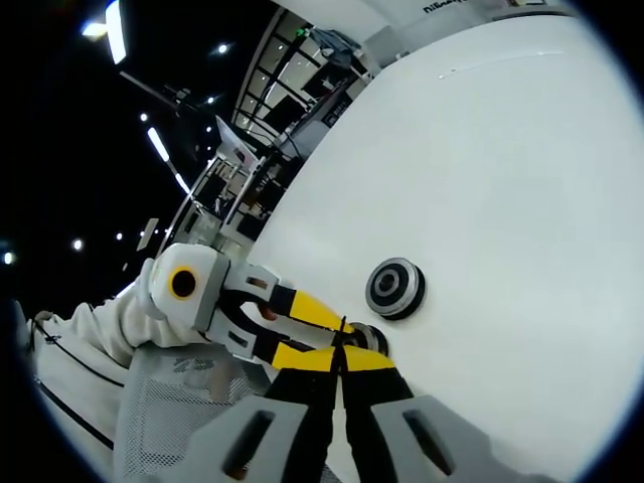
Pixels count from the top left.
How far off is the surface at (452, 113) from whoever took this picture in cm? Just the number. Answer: 20.6
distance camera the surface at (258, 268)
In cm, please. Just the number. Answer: 17.8
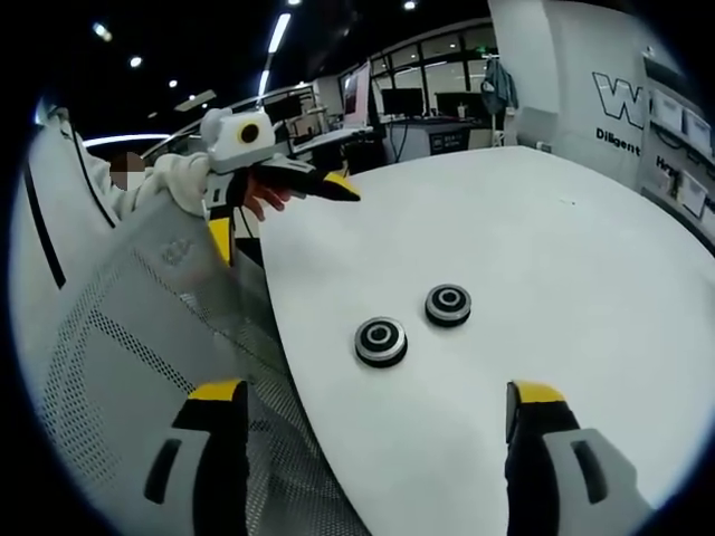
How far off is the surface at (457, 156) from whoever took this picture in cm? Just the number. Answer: 67.6
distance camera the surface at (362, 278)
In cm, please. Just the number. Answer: 27.8
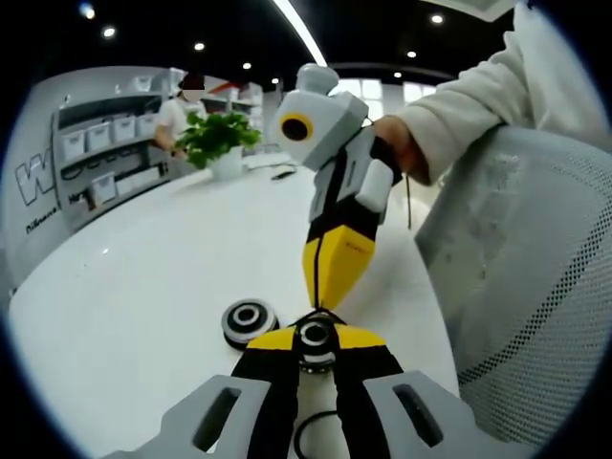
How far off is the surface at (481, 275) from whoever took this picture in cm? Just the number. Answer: 16.2
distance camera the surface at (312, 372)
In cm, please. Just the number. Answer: 11.1
